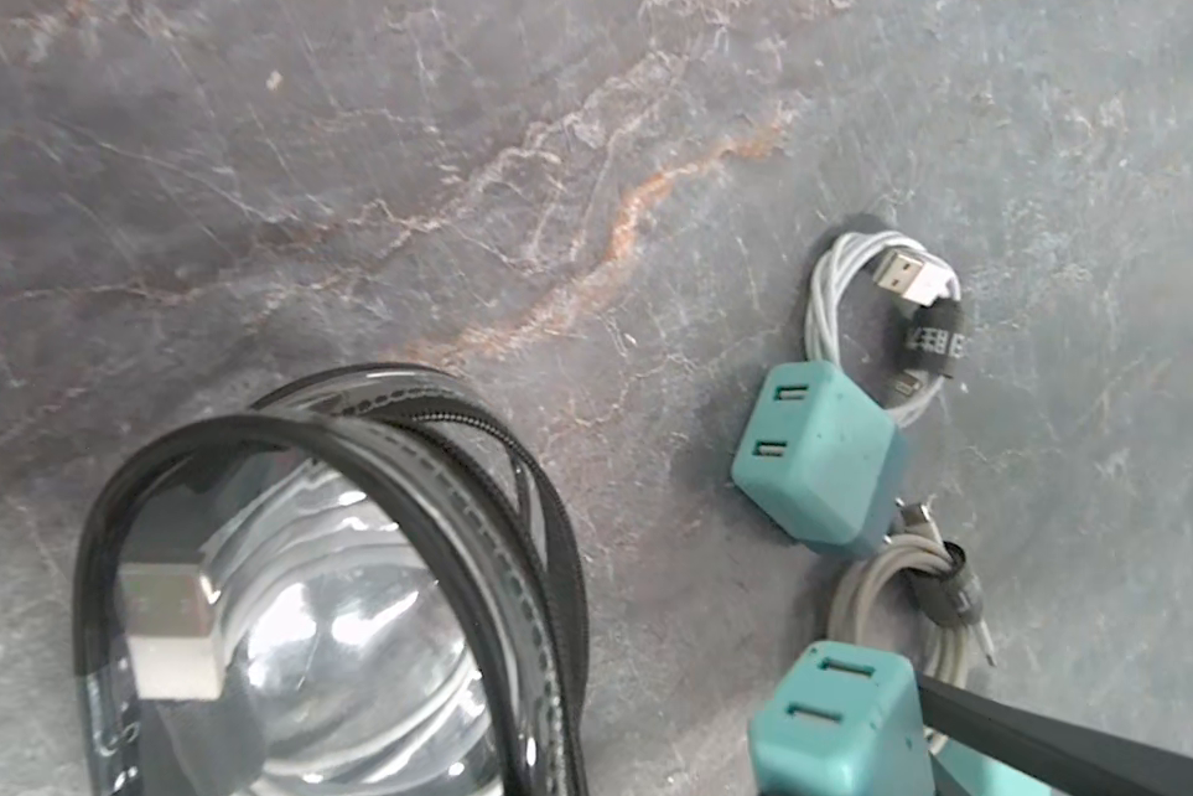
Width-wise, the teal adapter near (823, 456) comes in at 5 centimetres.
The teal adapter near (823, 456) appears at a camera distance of 24 centimetres.
